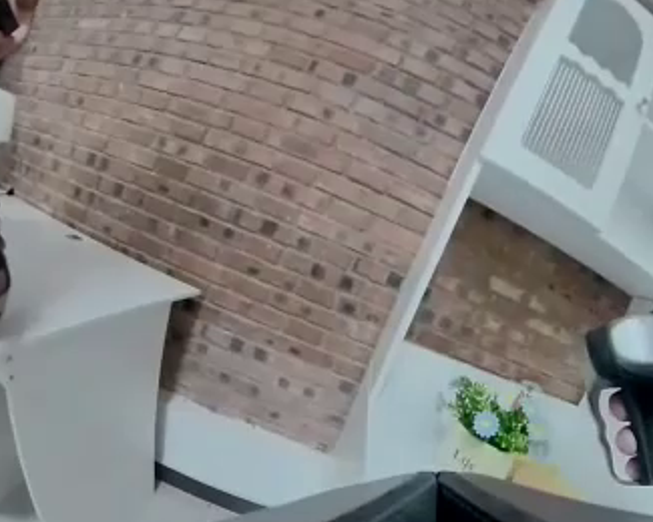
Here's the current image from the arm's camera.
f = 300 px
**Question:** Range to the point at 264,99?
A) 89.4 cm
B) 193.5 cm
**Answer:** A

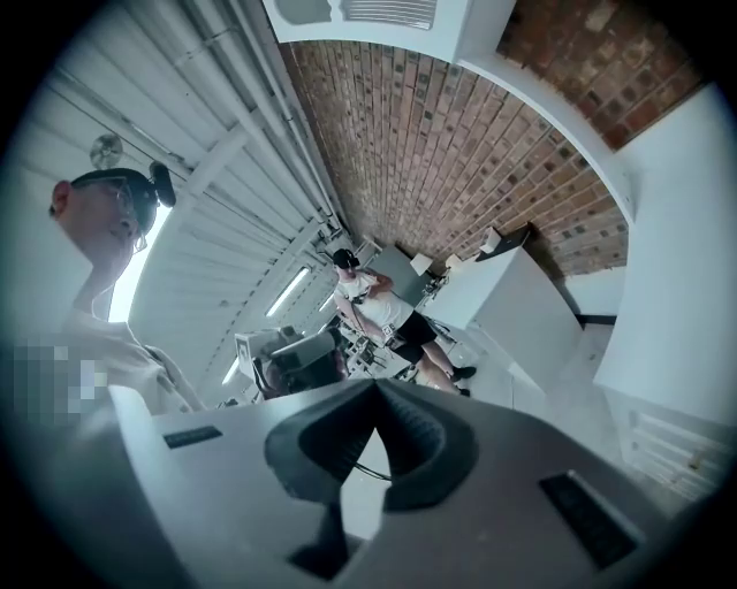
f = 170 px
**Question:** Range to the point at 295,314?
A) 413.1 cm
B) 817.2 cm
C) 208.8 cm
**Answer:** A

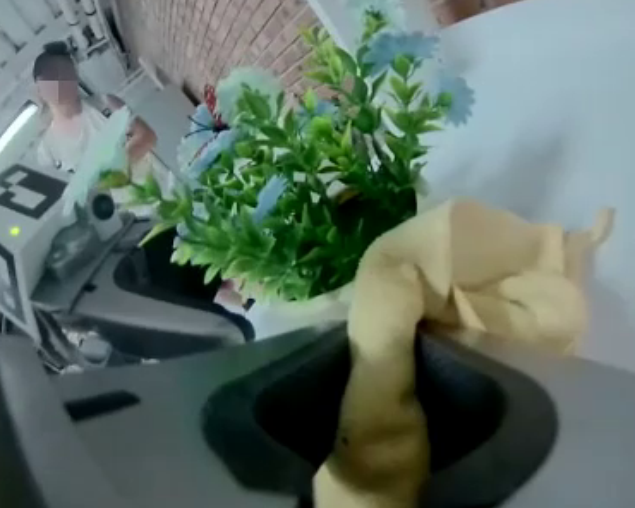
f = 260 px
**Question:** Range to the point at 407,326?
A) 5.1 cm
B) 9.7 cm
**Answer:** B

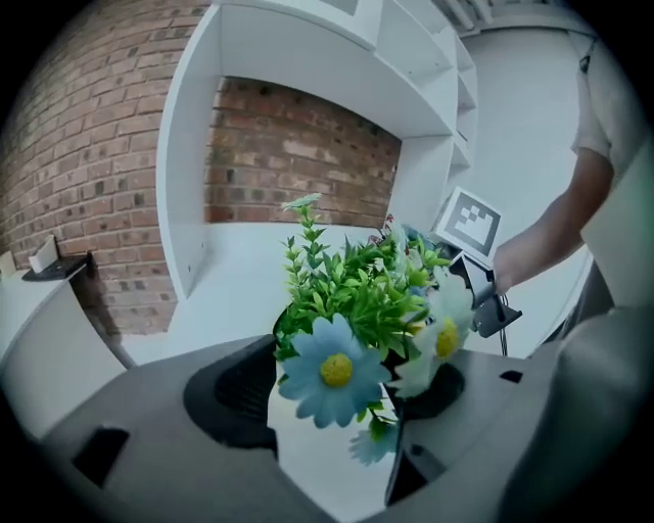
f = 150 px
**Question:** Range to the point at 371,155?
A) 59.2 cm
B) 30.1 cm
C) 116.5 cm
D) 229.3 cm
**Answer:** A

